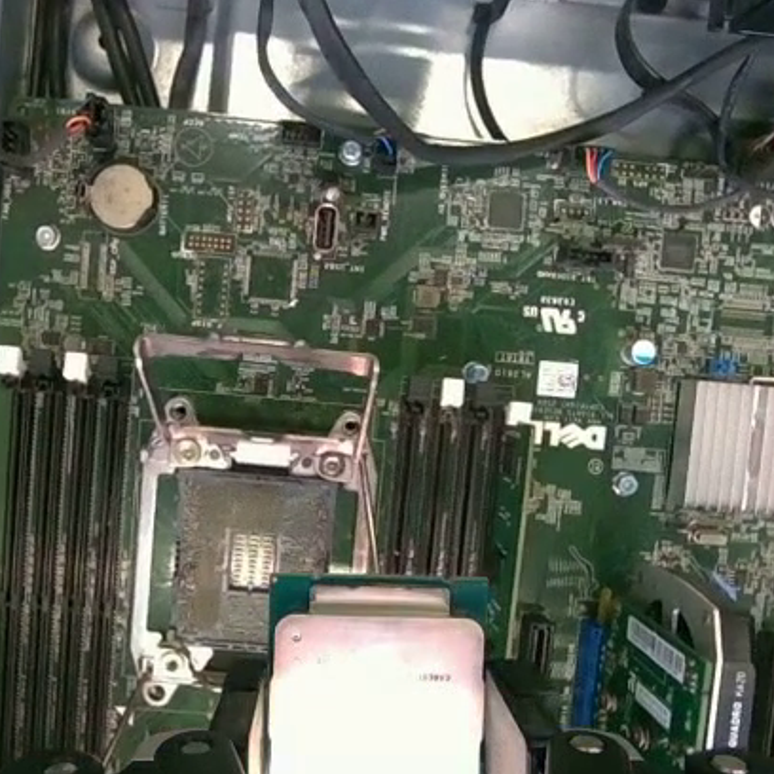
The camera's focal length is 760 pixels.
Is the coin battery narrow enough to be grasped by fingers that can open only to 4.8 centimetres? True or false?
true

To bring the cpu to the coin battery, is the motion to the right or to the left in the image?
left

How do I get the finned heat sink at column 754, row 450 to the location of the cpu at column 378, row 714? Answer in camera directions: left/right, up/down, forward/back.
left 12.7 centimetres, down 4.7 centimetres, back 9.1 centimetres

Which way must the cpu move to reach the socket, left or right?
left

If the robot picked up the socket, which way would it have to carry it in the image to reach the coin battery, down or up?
up

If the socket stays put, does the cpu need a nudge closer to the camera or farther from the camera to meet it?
farther

